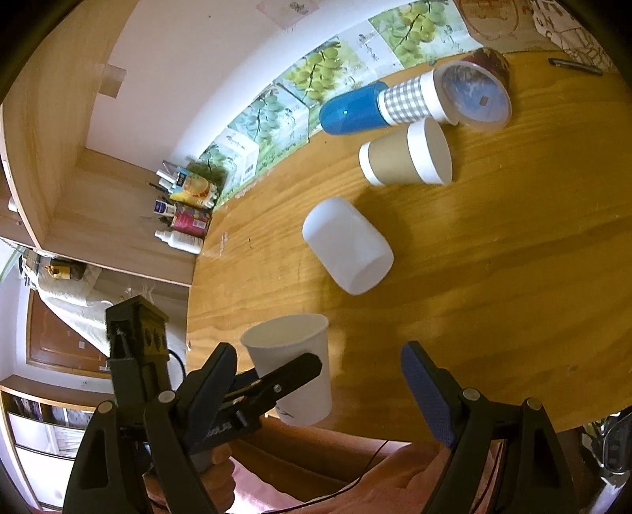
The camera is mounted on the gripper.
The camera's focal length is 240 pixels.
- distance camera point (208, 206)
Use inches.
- 22.9 inches
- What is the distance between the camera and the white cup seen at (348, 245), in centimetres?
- 22.0 centimetres
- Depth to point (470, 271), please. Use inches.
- 7.5 inches
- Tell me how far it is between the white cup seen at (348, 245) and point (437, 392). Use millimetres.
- 163 millimetres
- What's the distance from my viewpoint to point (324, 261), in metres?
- 0.247 metres
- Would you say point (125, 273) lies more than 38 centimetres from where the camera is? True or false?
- true
